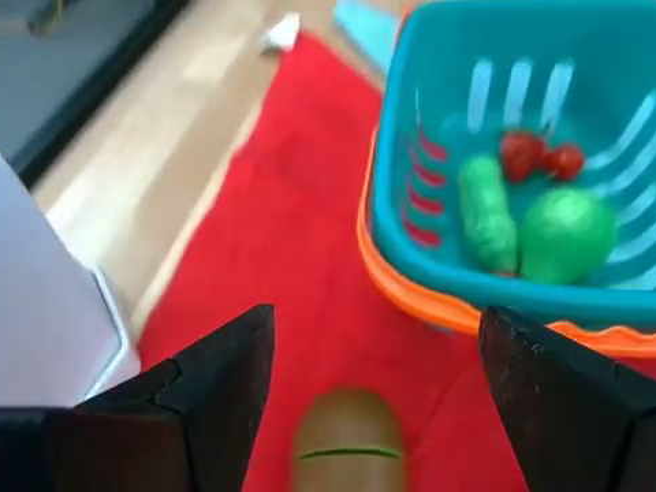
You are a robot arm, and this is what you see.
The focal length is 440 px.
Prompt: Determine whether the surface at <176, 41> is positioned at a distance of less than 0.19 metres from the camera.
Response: no

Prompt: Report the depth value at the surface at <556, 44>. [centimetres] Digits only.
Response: 28.6

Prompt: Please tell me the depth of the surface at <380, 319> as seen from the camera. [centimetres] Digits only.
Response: 25.1

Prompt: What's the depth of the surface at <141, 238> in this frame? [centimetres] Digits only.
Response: 30.8

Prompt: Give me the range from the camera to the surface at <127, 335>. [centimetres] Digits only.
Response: 24.5

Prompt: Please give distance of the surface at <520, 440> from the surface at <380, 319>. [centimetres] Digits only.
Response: 16.6

